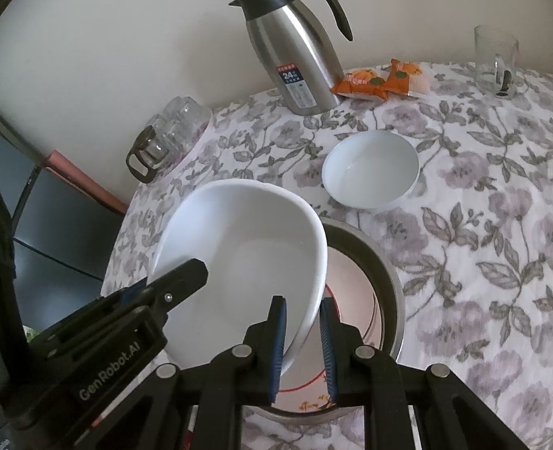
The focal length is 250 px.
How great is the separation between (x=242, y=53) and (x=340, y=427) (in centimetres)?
72.2

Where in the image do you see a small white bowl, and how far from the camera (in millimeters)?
(369, 169), 298 millimeters

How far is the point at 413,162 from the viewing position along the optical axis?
0.242 meters

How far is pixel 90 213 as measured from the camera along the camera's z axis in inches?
47.29

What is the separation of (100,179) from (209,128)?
3.694 feet

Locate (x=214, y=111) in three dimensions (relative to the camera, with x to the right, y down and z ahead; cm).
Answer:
(-18.6, -33.0, 65.8)

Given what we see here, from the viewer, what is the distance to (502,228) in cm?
19.7

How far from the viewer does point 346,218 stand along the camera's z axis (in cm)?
30.6

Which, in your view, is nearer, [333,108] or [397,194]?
[397,194]

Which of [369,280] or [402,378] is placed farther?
[369,280]

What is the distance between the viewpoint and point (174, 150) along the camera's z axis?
57.7 cm

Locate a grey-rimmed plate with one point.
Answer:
(388, 278)

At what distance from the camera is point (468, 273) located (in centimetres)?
20.3

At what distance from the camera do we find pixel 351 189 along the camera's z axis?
306 millimetres

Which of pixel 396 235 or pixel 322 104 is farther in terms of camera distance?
pixel 322 104

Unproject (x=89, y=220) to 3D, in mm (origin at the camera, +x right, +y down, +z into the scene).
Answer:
(-1134, -42, 1195)

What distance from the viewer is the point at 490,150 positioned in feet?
0.776

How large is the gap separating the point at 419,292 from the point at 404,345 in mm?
59

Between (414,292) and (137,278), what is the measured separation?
523 millimetres
